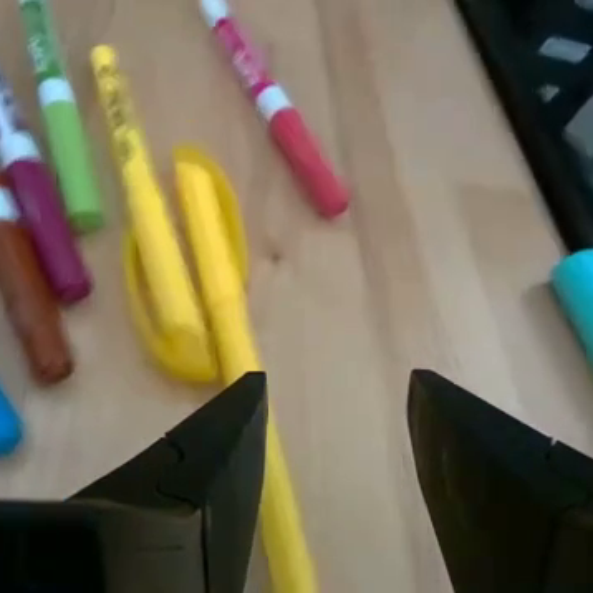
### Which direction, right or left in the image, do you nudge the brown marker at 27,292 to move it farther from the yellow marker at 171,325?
left

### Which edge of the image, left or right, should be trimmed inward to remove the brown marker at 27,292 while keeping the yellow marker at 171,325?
left

